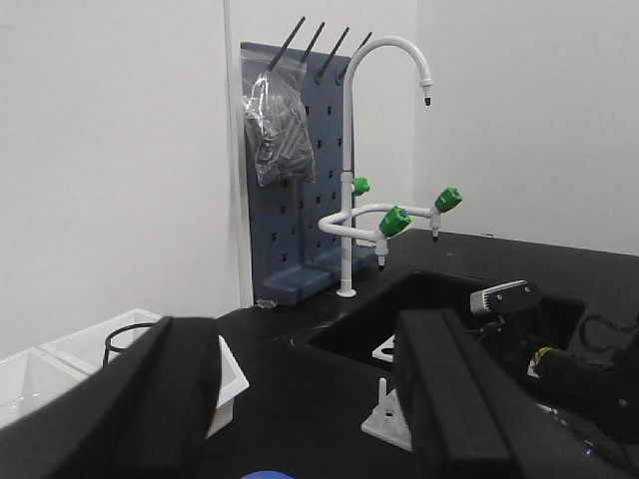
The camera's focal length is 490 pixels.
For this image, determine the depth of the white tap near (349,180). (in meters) Somewhere near 1.060 m.
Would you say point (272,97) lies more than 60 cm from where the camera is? Yes.
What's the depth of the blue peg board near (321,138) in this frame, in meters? It's roughly 1.194 m from the lens.
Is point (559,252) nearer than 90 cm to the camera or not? No.
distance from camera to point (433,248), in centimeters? The depth is 148.8 cm.
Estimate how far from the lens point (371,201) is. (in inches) I'd say 59.8 in.
